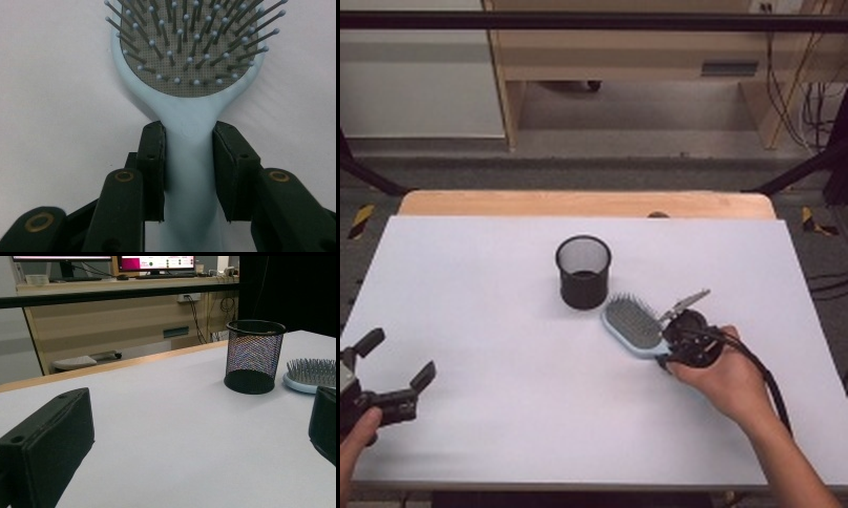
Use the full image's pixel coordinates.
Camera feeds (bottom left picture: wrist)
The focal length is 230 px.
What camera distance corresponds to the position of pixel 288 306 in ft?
4.938

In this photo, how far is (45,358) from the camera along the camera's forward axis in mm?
1372

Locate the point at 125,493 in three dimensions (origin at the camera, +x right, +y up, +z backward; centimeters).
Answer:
(-3.7, -9.9, -20.3)

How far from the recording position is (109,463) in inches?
9.30

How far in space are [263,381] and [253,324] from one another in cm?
10.0

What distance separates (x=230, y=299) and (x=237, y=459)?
175.6cm

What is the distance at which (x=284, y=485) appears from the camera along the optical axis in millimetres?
201

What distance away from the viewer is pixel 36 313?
1250mm

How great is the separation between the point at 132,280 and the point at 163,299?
226 mm

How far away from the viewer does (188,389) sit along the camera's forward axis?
0.374 m

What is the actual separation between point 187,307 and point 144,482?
61.65 inches

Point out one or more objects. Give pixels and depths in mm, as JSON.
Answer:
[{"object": "cup", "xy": [253, 355], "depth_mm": 324}]

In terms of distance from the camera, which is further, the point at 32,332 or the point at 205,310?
the point at 205,310

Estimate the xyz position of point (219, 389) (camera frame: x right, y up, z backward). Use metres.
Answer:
(0.085, -0.013, -0.370)

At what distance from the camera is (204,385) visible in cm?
38.5

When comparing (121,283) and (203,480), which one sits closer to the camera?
(203,480)

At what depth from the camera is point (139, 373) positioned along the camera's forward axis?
44.3 cm

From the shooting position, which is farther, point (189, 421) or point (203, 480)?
point (189, 421)
